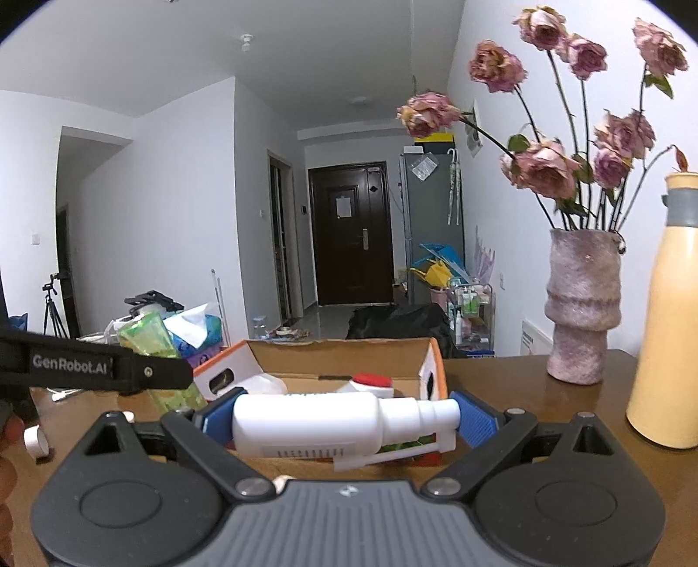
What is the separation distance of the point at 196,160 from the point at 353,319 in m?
2.287

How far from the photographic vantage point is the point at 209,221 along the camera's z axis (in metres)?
2.641

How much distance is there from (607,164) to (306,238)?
448.8cm

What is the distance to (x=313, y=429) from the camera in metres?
0.106

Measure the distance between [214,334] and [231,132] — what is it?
2.652 metres

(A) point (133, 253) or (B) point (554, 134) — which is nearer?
(B) point (554, 134)

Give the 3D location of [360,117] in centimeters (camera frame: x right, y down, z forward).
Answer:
(14.4, -269.9, 386.4)

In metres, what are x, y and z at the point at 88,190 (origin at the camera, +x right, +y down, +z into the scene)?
(-3.197, -1.516, 2.770)

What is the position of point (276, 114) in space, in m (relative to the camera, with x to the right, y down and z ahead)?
(-0.914, -2.475, 3.384)

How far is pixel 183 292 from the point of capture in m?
2.815

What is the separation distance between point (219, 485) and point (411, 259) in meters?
2.989

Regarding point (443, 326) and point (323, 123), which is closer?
point (443, 326)

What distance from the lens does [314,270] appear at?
4.838 meters

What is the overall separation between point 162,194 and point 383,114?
2.960m

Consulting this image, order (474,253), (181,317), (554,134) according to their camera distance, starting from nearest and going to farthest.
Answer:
(181,317) < (554,134) < (474,253)

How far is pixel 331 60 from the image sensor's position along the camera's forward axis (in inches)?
91.34

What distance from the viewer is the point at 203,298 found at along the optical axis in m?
2.797

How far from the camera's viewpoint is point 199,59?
1868 mm

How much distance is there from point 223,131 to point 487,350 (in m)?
2.813

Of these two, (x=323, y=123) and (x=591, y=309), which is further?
(x=323, y=123)

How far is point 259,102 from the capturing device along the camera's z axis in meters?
2.895

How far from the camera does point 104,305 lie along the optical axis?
3.031 metres

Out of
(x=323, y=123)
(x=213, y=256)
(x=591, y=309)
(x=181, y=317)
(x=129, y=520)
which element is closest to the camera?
(x=129, y=520)
